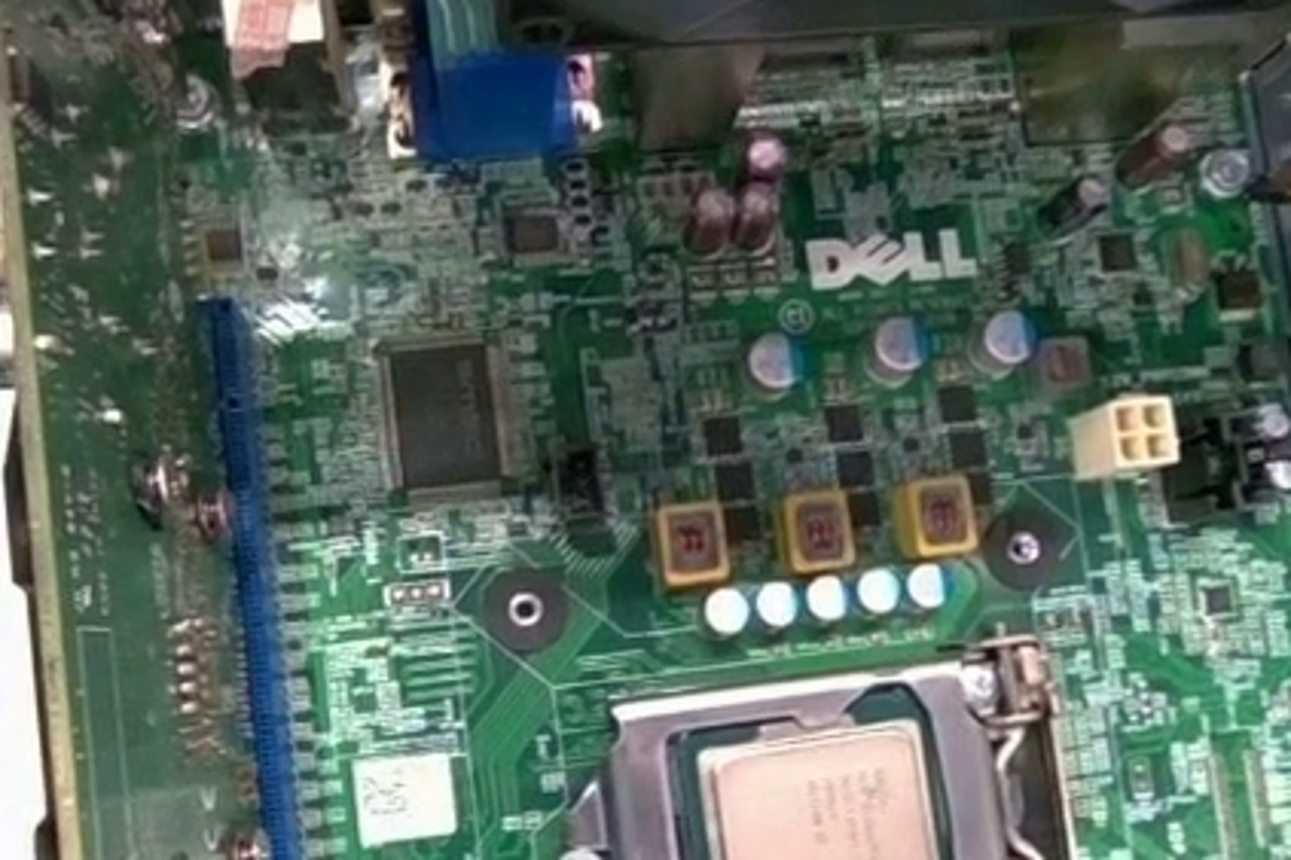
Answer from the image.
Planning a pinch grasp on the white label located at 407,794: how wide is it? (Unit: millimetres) 13
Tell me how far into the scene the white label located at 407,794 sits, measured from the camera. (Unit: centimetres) 16.8
